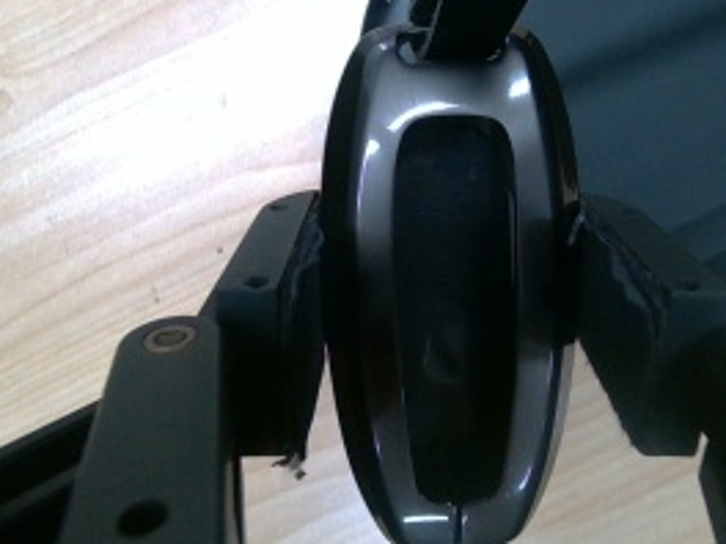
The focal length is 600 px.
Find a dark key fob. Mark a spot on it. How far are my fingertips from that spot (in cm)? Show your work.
Where the fingertips would meet: pixel (463, 260), depth ≈ 11.2 cm
Dark key fob: pixel (452, 193), depth ≈ 10.0 cm
Forward = object depth - fingertip depth = 10.0 - 11.2 = -1.2 cm
Right of the fingertips ≈ -0.3 cm
Down from the fingertips ≈ -1.1 cm
Total distance = √(forward² + right² + down²) = √((-1.2)² + (-0.3)² + (-1.1)²) = 1.7 cm
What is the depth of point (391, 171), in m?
0.098
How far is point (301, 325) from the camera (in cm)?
8.9
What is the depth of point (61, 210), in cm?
22.6
